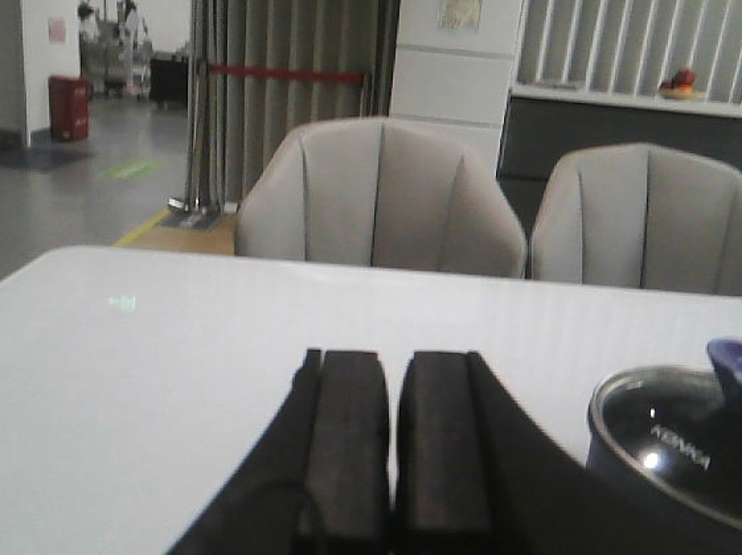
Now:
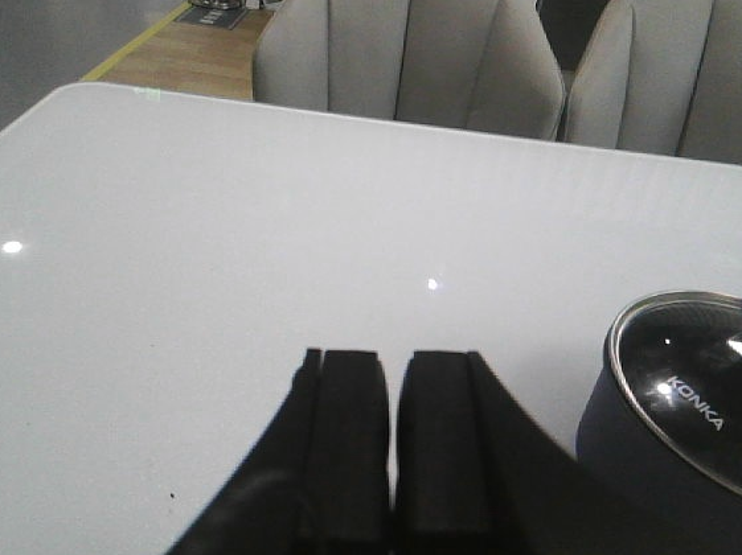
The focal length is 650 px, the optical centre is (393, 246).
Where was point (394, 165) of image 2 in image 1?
[372, 303]
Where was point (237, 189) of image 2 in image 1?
[220, 328]
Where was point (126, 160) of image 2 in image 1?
[111, 309]
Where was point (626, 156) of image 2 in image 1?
[592, 289]
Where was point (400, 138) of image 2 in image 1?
[376, 281]
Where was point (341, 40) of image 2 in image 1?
[317, 207]
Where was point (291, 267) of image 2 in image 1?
[275, 390]
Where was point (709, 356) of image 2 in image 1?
[688, 407]
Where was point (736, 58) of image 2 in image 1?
[677, 206]
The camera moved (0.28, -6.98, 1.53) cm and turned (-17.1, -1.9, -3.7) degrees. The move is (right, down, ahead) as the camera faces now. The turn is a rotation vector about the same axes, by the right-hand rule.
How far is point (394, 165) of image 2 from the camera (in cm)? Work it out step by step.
Same point in image 1: (372, 303)
Lens distortion: small
Corrected for the turn = (372, 303) rotated by (17.1, 1.9, 3.7) degrees = (396, 106)
Shift in y = 106 − 165 = -59 px
Pixels from centre = 106 − 246 = -140 px
Depth = (focal length × move down − pixels from centre × move ahead) / shift = (650 × (-6.98) − (-140) × 1.53) / (-59) = (-4537 − (-214.2)) / (-59) = -4322.8 / (-59) = 73.3 cm
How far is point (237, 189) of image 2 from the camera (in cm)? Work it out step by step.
Same point in image 1: (220, 328)
Lens distortion: small
Corrected for the turn = (220, 328) rotated by (17.1, 1.9, 3.7) degrees = (243, 122)
Shift in y = 122 − 189 = -67 px
Pixels from centre = 122 − 246 = -124 px
Depth = (focal length × move down − pixels from centre × move ahead) / shift = (650 × (-6.98) − (-124) × 1.53) / (-67) = (-4537 − (-189.72)) / (-67) = -4347.28 / (-67) = 64.9 cm
